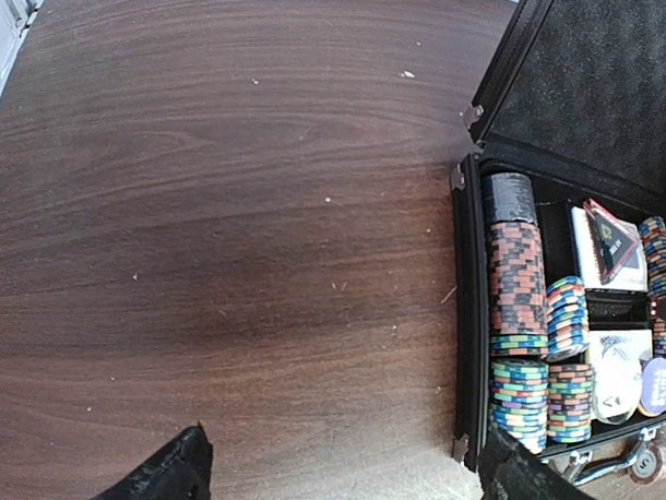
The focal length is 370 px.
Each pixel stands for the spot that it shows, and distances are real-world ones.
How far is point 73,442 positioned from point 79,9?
0.376m

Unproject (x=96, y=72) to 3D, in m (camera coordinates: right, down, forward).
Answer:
(-0.192, -0.145, 0.234)

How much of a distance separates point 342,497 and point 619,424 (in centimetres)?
21.1

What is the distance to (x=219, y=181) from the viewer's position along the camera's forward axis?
8.90 inches

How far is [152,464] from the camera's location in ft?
0.223

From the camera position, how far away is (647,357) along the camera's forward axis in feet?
0.723

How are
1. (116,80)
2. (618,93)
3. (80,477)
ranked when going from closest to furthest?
(80,477) < (618,93) < (116,80)

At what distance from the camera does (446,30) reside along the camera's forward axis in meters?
0.315

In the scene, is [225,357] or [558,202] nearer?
[225,357]

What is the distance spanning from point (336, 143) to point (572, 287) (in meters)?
0.189

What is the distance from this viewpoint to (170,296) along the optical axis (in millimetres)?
201

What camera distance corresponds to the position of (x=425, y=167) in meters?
0.257

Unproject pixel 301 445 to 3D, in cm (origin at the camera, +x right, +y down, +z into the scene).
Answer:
(-1.8, 11.2, 19.0)

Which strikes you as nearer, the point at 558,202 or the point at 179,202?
the point at 179,202

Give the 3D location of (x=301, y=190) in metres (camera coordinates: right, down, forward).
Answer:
(-0.020, -0.038, 0.234)

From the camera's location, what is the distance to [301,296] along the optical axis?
215 millimetres

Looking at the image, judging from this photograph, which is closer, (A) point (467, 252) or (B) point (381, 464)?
(B) point (381, 464)

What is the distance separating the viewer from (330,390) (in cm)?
20.2

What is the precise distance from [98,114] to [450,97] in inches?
11.09

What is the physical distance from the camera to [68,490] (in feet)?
0.499

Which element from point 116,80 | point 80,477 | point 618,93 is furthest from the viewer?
point 116,80

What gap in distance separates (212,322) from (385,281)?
0.355 feet

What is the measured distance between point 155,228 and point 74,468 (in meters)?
0.161
